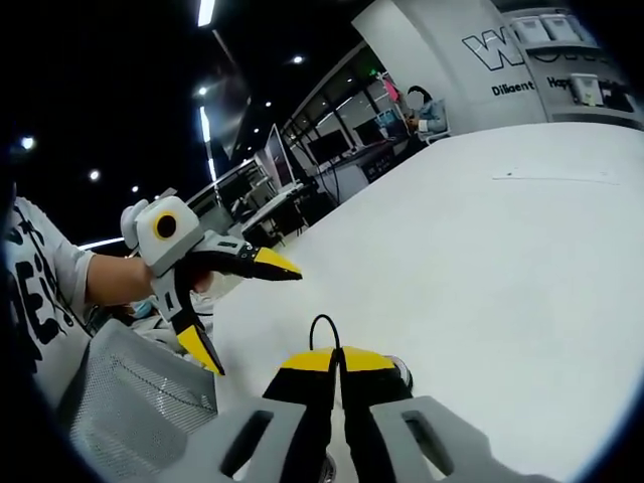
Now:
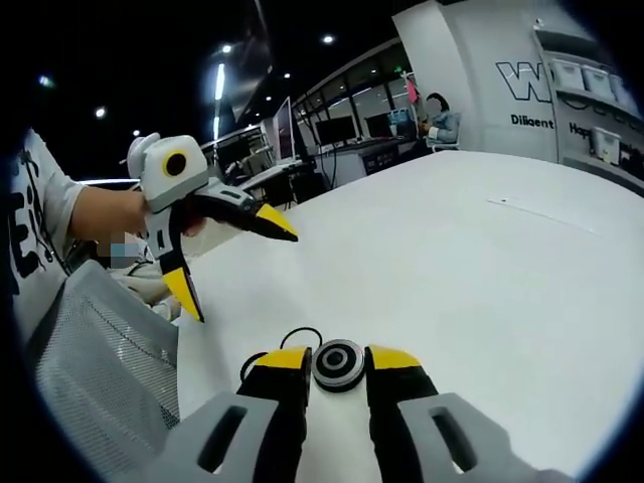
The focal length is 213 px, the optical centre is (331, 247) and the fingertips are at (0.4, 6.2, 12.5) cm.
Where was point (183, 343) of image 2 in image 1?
[220, 388]
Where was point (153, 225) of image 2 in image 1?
[160, 289]
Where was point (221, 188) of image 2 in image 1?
[218, 240]
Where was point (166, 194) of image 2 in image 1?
[164, 257]
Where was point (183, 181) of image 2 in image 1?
[178, 242]
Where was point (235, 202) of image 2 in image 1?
[233, 252]
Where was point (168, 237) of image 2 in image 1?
[176, 298]
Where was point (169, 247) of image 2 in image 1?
[178, 307]
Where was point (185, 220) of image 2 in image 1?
[190, 278]
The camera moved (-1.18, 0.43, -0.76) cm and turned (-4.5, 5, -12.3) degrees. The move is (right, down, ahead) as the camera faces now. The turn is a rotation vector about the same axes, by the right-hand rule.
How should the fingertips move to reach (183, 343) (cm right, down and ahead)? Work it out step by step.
Same point in image 1: (220, 388)
Lens distortion: too large to triangulate
Estimated depth ≈ 21.8 cm
Right of the camera ≈ -20.3 cm
Down from the camera ≈ 13.3 cm
Offset = (right, down, depth) − fingertips = (-20.3, 13.3, 21.8) − (0.4, 6.2, 12.5) = (-20.7, 7.1, 9.3) cm
Between the fingers? no
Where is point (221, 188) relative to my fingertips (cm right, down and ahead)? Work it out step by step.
Same point in image 1: (218, 240)
Lens distortion: too large to triangulate
Estimated depth ≈ 21.0 cm
Right of the camera ≈ -12.3 cm
Down from the camera ≈ -6.5 cm
Offset = (right, down, depth) − fingertips = (-12.3, -6.5, 21.0) − (0.4, 6.2, 12.5) = (-12.7, -12.7, 8.5) cm
Between the fingers? no
